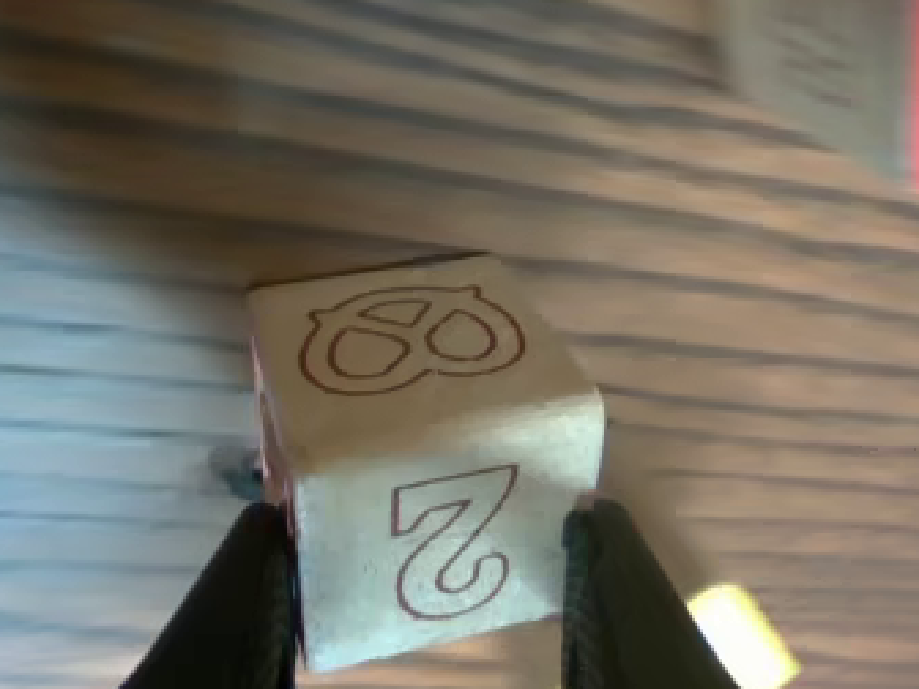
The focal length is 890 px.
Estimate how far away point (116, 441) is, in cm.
10.6
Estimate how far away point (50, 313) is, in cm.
9.5
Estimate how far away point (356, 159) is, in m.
0.097
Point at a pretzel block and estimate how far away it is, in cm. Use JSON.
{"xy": [433, 419], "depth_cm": 8.2}
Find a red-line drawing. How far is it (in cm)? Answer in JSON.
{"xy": [447, 589], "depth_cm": 8.8}
